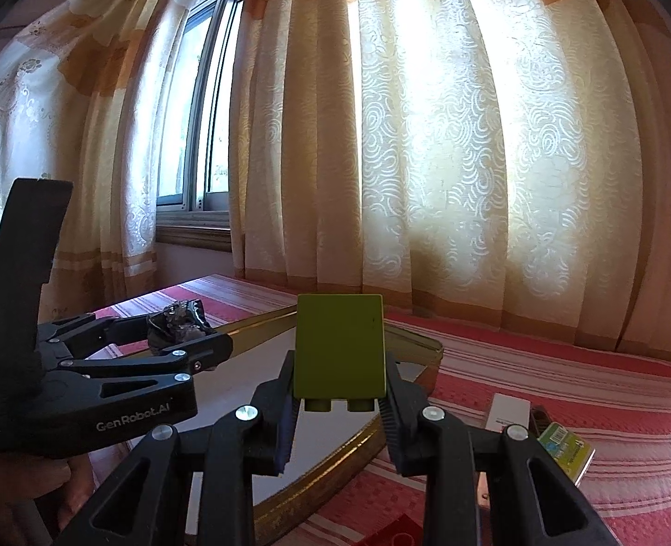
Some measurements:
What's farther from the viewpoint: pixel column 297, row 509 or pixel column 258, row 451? pixel column 297, row 509
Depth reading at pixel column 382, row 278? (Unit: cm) 49.0
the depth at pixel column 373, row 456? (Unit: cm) 18.3
